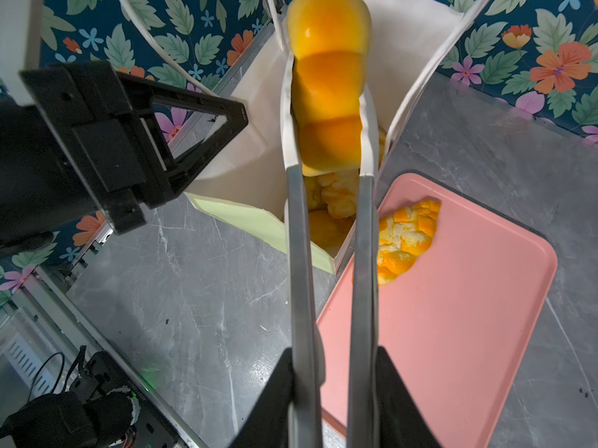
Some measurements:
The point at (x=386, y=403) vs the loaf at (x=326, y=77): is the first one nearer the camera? yes
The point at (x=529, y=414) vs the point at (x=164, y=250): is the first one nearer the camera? yes
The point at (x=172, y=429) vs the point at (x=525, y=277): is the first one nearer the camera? no
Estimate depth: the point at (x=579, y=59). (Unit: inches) 11.9 inches
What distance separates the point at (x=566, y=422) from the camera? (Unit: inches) 11.6 inches
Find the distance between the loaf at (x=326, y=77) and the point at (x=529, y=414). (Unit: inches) 18.5 inches
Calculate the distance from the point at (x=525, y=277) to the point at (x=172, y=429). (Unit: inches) 22.9 inches
